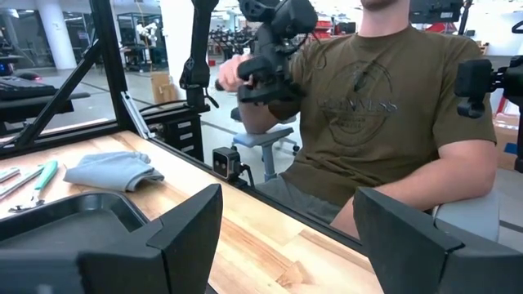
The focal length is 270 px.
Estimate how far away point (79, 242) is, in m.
0.327
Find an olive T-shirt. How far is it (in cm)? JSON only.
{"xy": [377, 109], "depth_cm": 54.5}
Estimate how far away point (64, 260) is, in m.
0.035
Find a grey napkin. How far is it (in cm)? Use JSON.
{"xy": [113, 171], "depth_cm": 44.5}
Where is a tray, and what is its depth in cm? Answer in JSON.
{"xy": [86, 220], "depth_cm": 36.8}
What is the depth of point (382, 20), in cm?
53.9
